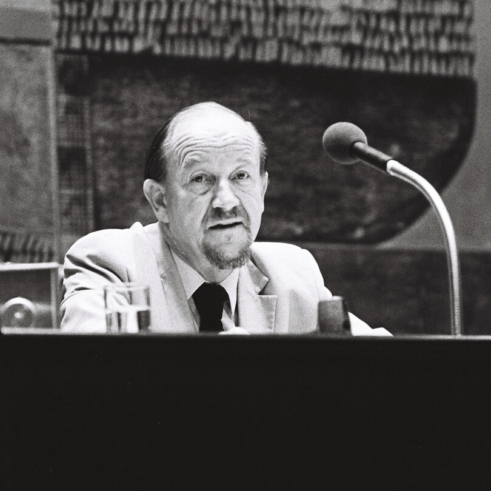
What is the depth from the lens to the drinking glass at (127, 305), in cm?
304.1
